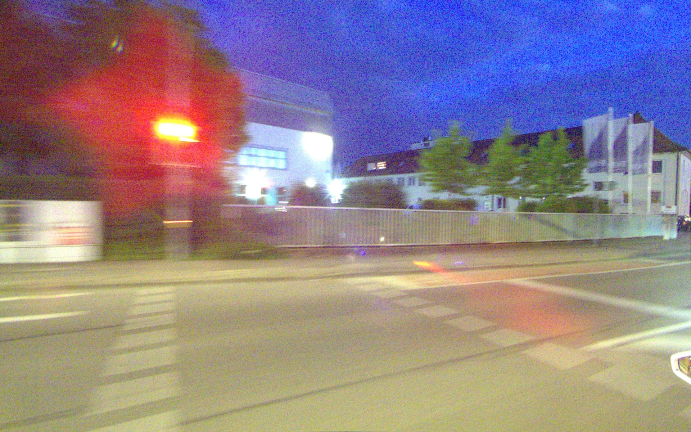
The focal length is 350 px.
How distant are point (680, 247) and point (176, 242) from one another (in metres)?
21.9

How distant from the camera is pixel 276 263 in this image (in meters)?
9.50

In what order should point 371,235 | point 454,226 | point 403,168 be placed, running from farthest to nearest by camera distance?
point 403,168 > point 454,226 > point 371,235

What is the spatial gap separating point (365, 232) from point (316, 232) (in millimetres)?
1808

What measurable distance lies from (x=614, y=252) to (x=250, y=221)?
14162 mm

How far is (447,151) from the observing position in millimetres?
14899

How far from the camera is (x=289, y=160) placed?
35138 mm

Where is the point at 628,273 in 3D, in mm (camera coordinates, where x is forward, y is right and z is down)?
(9859, 7812, 1459)

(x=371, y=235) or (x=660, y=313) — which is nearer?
(x=660, y=313)

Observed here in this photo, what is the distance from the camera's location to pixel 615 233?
18.5m

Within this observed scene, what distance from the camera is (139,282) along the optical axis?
7.09m

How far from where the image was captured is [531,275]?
9.31 m

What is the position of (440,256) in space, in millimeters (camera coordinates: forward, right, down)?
(11636, 3025, 1195)

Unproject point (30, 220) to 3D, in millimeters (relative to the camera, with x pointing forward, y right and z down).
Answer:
(8582, -7684, 33)

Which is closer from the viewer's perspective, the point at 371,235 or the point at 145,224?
the point at 145,224

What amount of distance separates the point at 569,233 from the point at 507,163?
14.3ft

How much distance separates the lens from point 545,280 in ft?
28.5

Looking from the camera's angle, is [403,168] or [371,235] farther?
[403,168]

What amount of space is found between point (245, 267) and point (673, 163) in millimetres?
43489

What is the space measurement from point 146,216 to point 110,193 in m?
1.06

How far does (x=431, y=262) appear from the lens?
1034 cm

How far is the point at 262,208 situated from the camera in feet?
34.6

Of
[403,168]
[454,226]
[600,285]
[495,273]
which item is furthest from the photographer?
[403,168]
